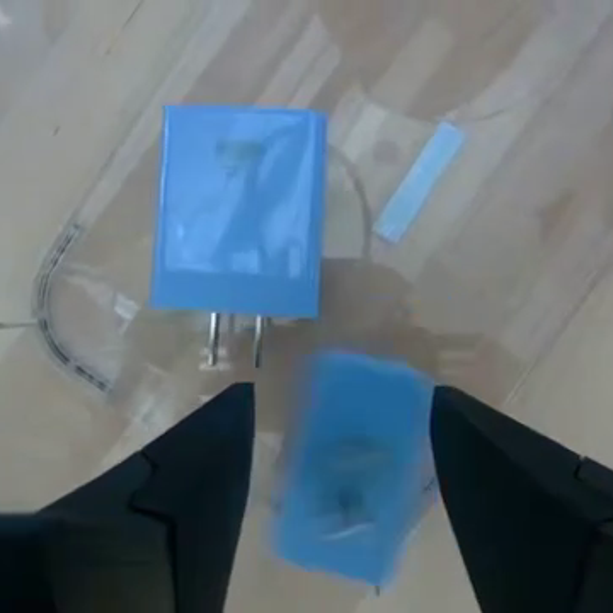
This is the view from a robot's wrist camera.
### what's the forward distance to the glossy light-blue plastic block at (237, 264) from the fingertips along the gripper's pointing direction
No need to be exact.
4 centimetres from the fingertips.

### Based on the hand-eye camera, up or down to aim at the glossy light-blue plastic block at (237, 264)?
Up.

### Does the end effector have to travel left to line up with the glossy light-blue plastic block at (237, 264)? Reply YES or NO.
YES

